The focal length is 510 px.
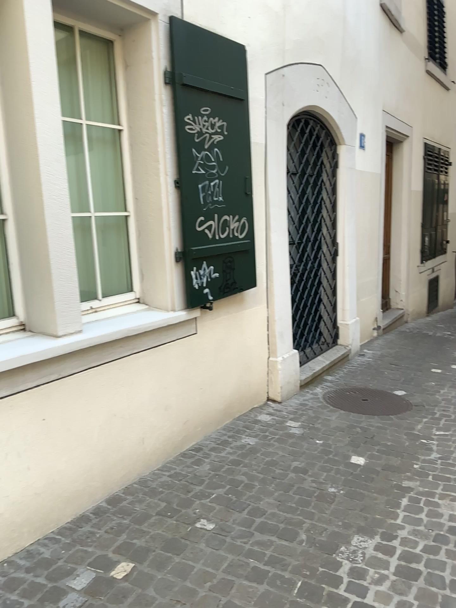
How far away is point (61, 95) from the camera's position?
274cm

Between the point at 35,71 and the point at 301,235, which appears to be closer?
the point at 35,71

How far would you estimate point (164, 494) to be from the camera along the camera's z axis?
106 inches

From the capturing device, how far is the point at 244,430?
3.58 meters

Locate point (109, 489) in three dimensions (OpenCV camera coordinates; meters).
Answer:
(-0.64, 1.00, 2.71)

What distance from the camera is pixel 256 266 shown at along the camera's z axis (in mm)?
3926

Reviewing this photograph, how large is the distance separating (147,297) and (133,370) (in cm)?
53

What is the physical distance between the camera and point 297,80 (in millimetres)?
4180

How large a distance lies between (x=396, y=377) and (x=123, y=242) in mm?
3049

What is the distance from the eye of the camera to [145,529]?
7.86 ft

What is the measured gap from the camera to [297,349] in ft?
15.5

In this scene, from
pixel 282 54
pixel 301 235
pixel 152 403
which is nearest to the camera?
pixel 152 403

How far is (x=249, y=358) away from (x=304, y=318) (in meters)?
1.03

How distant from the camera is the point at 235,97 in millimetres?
3459

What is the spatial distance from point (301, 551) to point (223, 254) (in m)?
1.87

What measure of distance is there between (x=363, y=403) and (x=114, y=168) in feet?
8.74

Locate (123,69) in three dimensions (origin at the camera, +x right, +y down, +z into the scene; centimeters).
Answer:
(-62, -137, 297)

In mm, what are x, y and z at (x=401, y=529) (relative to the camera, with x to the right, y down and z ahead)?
(820, 1082, 2412)

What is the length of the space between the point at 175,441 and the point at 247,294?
1.25m

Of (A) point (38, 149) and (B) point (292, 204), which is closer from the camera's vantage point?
(A) point (38, 149)

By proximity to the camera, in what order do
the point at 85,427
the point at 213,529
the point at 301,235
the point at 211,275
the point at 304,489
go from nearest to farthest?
the point at 213,529 < the point at 85,427 < the point at 304,489 < the point at 211,275 < the point at 301,235

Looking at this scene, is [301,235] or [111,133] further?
[301,235]

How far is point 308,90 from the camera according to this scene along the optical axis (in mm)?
4344
